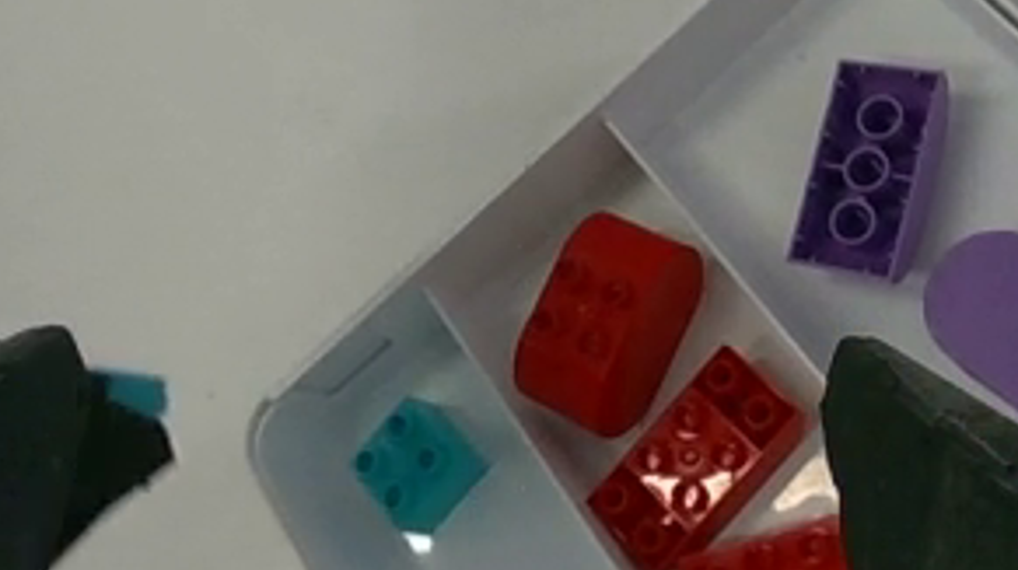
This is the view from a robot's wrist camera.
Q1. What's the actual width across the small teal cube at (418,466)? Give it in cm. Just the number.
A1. 3.6

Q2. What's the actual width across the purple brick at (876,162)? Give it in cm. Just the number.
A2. 3.5

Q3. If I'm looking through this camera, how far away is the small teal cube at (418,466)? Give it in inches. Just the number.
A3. 17.3

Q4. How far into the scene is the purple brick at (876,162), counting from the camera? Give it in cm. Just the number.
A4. 40.4

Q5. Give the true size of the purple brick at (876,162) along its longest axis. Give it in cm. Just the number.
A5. 6.2

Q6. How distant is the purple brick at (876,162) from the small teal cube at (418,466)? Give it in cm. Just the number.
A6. 17.1

